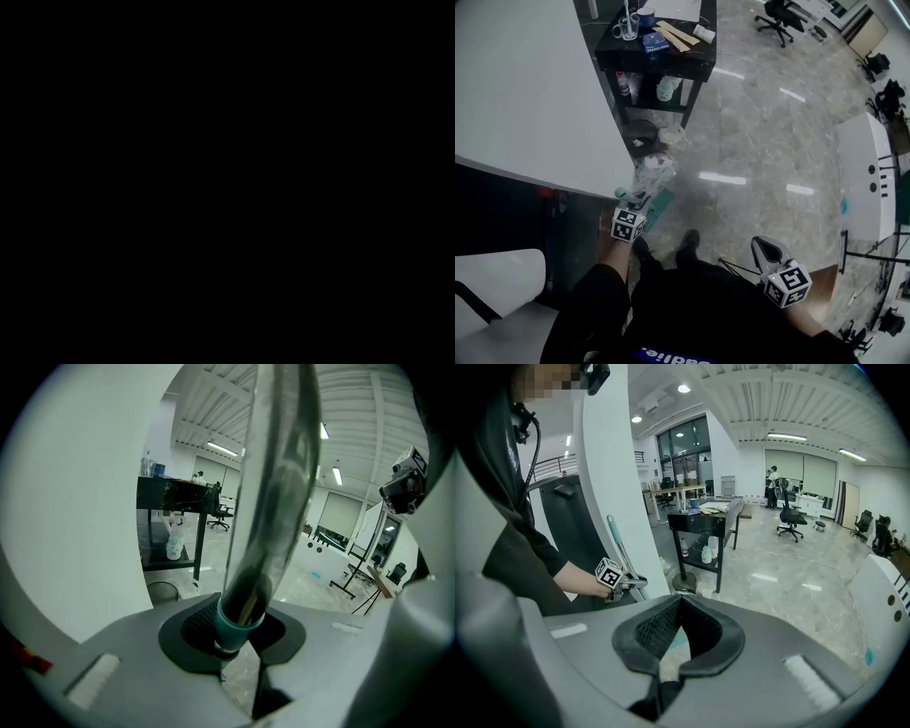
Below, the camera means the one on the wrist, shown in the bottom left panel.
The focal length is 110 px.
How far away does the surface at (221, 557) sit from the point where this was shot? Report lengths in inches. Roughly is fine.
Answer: Close to 63 inches.
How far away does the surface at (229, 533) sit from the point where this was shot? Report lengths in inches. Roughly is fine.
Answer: Close to 106 inches.
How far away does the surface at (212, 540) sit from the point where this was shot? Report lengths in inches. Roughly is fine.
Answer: Close to 82 inches.
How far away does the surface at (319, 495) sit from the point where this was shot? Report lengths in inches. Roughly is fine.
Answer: Close to 151 inches.
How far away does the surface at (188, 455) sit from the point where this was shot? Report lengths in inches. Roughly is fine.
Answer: Close to 151 inches.
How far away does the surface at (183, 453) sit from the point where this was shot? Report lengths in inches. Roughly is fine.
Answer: Close to 145 inches.
